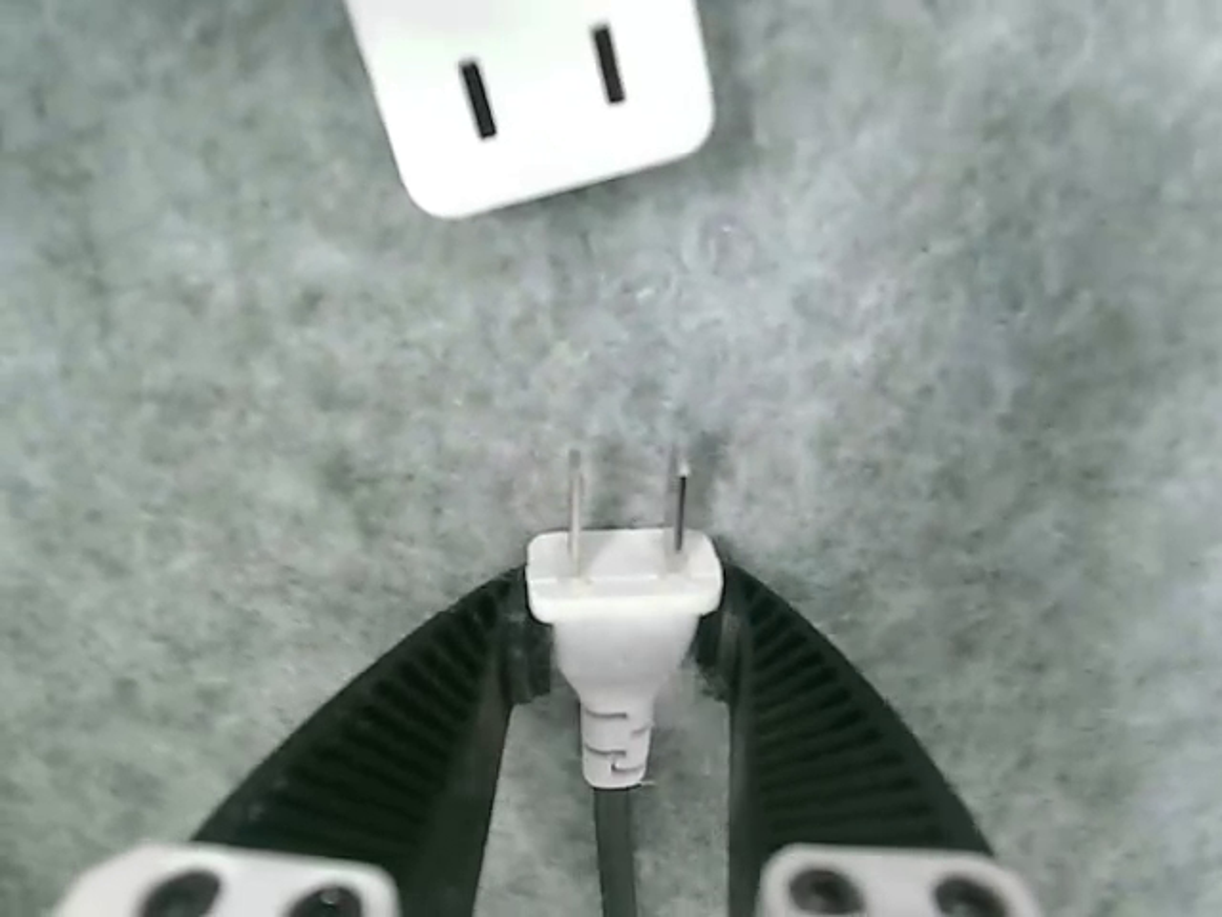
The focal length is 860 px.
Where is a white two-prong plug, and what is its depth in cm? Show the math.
Pixel: (621, 583)
Endpoints: (554, 635), (723, 580)
Size in pixels = √((723 - 554)² + (635 - 580)²) = 178 px
Actual size ≈ 2.2 cm
Distance = focal length × actual size / size in pixels = 860 × 2.2 / 178 = 10.6 cm
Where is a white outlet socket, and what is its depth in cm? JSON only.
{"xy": [537, 79], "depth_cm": 7.7}
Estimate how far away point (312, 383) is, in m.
0.106
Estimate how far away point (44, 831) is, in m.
0.127
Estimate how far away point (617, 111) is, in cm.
7.9
